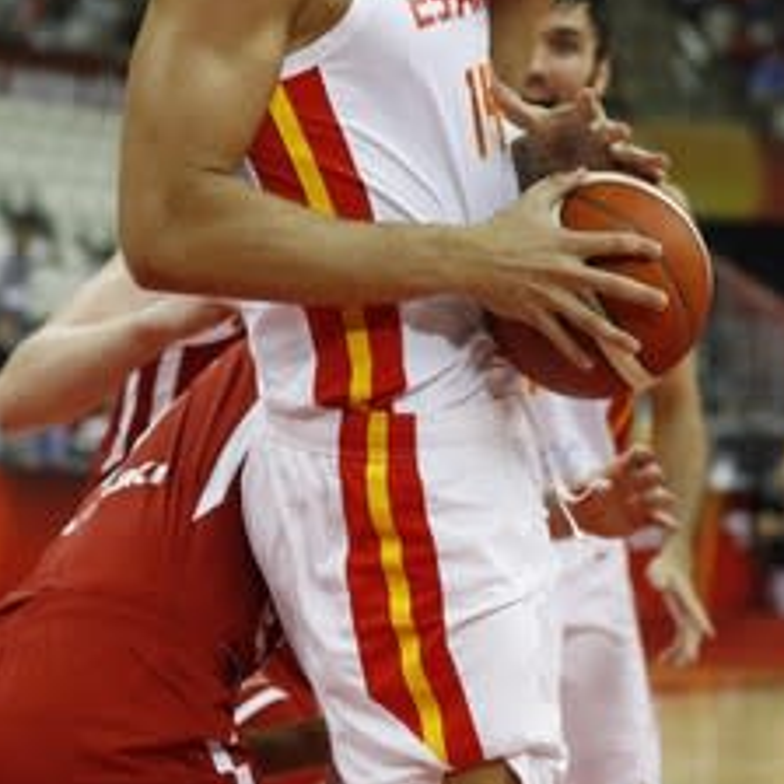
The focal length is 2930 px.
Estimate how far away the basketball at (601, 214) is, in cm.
377.7
